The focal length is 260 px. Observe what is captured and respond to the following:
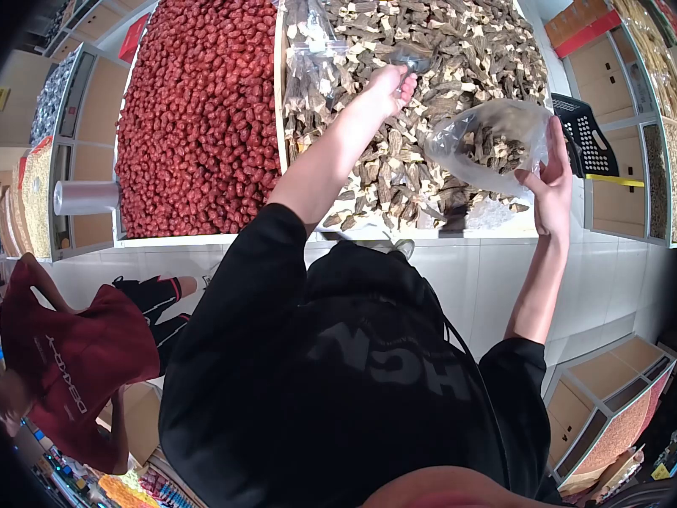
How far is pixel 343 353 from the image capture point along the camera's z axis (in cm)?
23.1

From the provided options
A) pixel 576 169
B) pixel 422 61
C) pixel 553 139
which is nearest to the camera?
pixel 553 139

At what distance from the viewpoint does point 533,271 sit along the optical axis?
0.955ft

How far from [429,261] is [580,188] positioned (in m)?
1.426

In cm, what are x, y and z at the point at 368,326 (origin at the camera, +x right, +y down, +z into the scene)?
(3.5, 8.8, 30.5)

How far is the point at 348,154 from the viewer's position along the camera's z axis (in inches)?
12.64

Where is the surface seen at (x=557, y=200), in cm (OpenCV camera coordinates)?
(26.1, -6.2, 22.2)

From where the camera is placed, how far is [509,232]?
57.4 cm

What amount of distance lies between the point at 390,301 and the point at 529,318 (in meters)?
0.239

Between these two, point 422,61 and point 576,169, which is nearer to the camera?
point 422,61

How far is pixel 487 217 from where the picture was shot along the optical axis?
55.3 centimetres

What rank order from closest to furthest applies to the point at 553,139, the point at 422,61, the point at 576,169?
the point at 553,139 < the point at 422,61 < the point at 576,169

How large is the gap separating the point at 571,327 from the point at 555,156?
2.229 m

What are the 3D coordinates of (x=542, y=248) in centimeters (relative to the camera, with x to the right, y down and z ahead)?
(27.6, -0.6, 27.0)

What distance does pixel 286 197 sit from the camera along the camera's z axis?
300 mm

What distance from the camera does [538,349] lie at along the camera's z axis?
291 millimetres

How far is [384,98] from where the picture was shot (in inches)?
12.33

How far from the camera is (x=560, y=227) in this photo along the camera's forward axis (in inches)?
9.14

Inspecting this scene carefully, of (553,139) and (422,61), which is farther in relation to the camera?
(422,61)

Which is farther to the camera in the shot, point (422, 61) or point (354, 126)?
point (422, 61)

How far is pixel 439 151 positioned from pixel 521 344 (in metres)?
0.349

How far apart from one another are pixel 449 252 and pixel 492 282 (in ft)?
1.218

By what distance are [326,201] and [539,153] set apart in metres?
0.292
